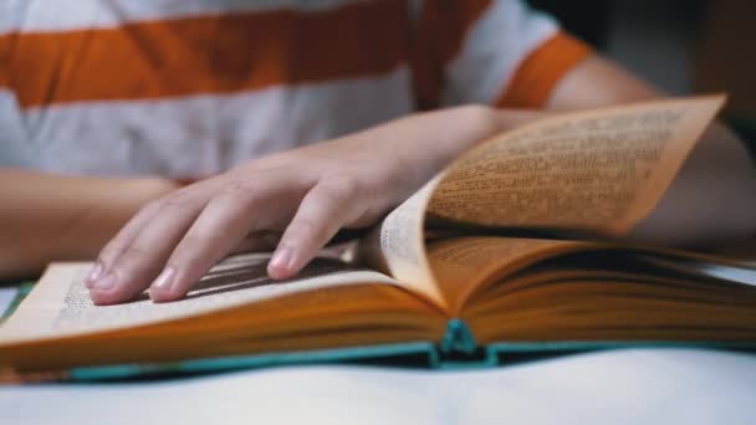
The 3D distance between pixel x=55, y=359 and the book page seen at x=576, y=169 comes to 19.5cm.
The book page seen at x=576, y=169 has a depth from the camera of 40.0cm.
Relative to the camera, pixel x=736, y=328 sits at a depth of 36.9cm.
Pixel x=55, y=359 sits 33.2cm from the camera.
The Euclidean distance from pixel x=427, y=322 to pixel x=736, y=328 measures 11.2cm.
